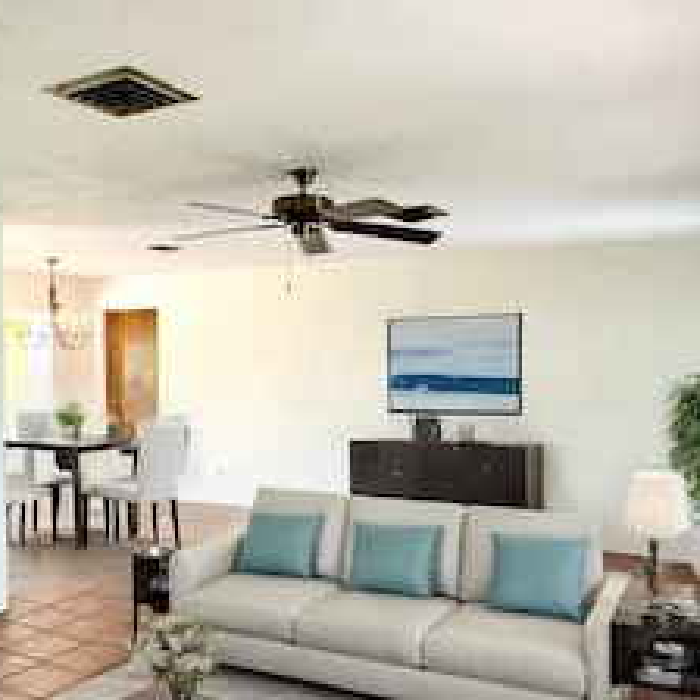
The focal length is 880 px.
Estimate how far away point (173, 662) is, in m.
2.992
